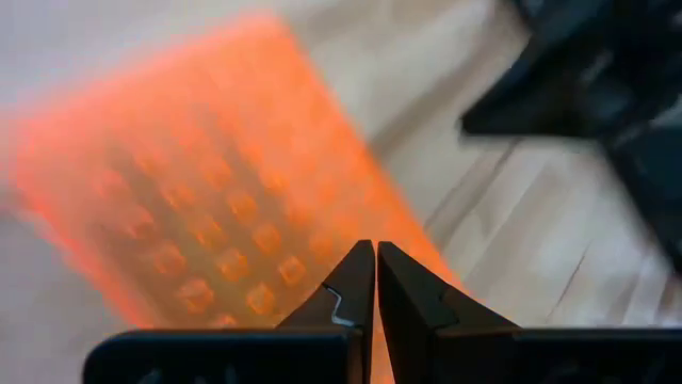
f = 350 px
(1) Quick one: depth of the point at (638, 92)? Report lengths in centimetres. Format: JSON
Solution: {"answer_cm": 17.4}
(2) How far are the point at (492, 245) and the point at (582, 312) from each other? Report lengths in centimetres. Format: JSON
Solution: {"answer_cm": 12.6}
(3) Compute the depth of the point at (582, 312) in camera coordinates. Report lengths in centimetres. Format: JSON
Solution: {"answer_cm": 31.2}
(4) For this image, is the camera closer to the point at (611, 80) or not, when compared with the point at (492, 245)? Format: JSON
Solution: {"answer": true}
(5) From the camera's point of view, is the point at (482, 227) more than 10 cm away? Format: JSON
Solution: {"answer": true}
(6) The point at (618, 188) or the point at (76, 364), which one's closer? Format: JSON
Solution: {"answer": "point at (76, 364)"}
